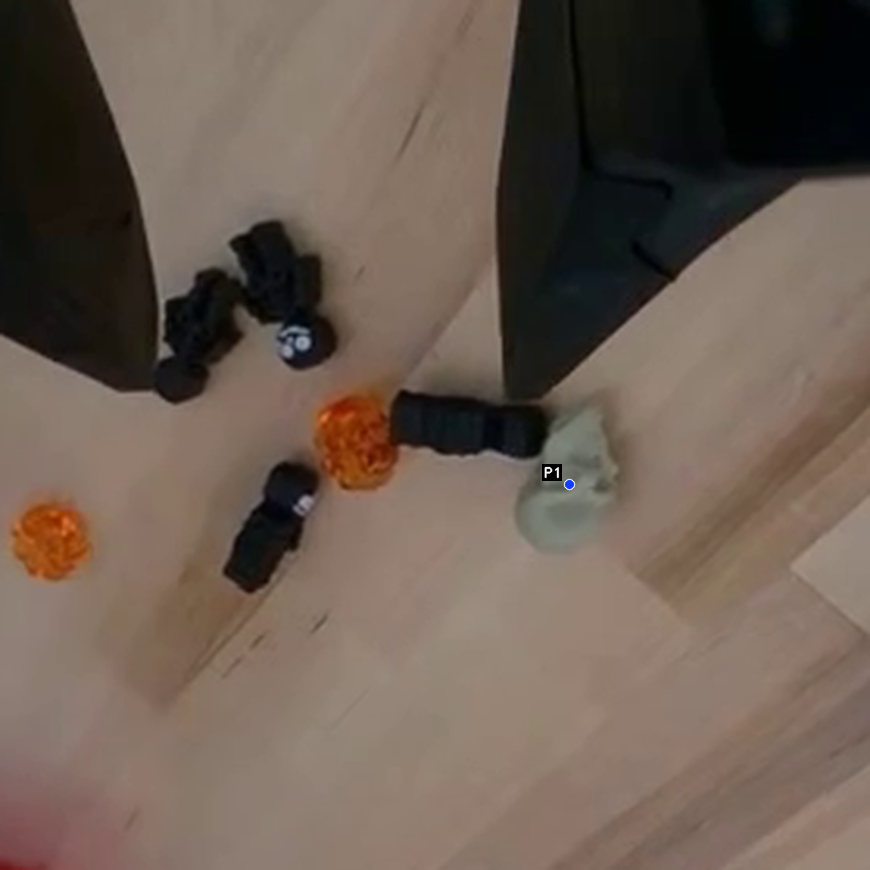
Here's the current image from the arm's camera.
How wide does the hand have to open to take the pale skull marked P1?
around 1.9 cm

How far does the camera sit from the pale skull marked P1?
around 21.9 cm

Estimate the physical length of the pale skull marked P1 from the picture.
around 3.2 cm

